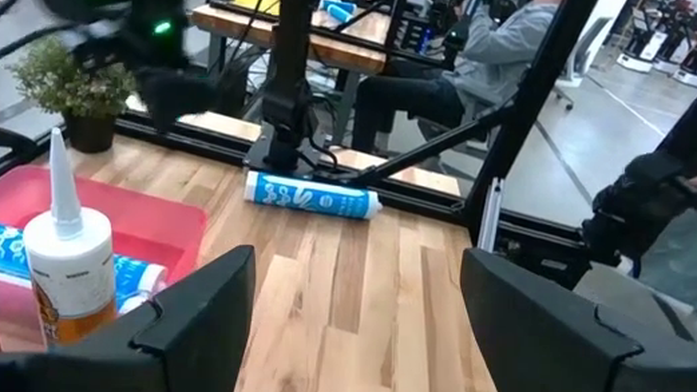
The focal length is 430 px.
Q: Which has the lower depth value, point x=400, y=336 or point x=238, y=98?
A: point x=400, y=336
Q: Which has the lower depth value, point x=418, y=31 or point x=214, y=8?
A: point x=214, y=8
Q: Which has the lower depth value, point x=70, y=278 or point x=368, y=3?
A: point x=70, y=278
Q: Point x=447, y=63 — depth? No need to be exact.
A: 1.8 m
